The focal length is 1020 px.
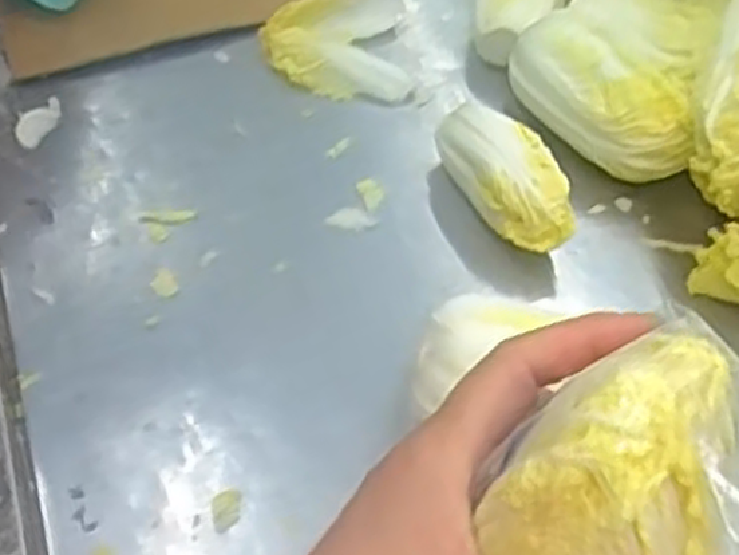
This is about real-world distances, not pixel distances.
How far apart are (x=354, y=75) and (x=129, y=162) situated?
0.555 ft

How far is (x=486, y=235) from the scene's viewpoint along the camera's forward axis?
2.137ft

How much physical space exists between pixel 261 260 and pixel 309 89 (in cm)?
15.5

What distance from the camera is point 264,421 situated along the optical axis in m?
0.553

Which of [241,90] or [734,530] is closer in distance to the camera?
[734,530]

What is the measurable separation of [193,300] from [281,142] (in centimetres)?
13.8

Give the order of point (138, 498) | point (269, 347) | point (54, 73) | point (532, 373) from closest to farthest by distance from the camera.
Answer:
point (532, 373) < point (138, 498) < point (269, 347) < point (54, 73)

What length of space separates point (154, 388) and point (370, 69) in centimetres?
29.0

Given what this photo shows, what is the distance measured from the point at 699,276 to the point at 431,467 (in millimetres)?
372

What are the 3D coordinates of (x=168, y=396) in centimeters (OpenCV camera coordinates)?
(-11.2, 6.6, 56.0)

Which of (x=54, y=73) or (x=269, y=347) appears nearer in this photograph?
(x=269, y=347)

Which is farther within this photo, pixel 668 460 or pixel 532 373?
pixel 532 373

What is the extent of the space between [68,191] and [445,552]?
1.509ft

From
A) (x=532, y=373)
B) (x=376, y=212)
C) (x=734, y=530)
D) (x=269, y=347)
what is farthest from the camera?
(x=376, y=212)

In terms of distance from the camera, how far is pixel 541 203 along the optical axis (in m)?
0.598

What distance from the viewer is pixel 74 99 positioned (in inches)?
27.52

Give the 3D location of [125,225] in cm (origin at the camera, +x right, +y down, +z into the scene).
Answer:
(-15.3, -3.2, 63.5)

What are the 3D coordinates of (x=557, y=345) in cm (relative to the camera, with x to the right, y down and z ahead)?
(5.3, 1.9, 28.9)

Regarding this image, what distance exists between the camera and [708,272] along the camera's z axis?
0.598 m

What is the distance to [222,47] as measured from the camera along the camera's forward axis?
2.420 ft

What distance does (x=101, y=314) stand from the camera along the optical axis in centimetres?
59.2

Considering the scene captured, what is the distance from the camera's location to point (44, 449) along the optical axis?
540mm

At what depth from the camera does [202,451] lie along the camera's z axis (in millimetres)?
540
